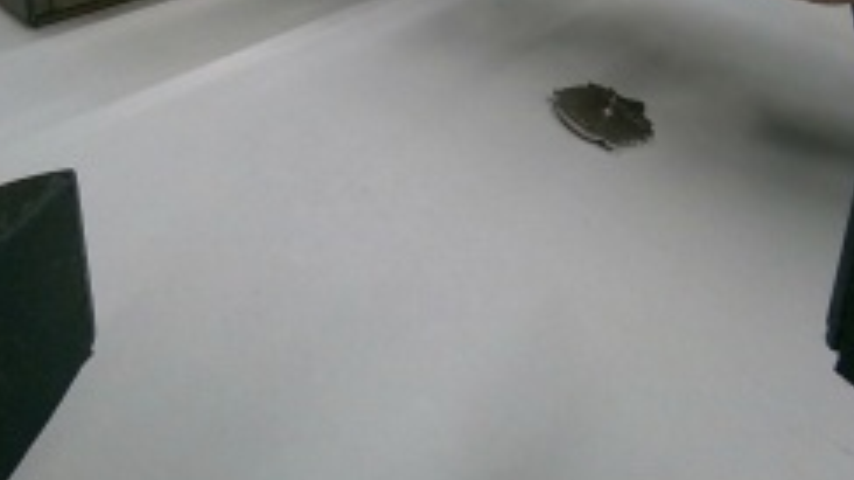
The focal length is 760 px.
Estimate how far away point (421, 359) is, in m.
0.181
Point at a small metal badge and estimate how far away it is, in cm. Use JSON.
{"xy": [607, 120], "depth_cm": 27.7}
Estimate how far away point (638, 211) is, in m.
0.243
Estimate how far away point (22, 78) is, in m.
0.236
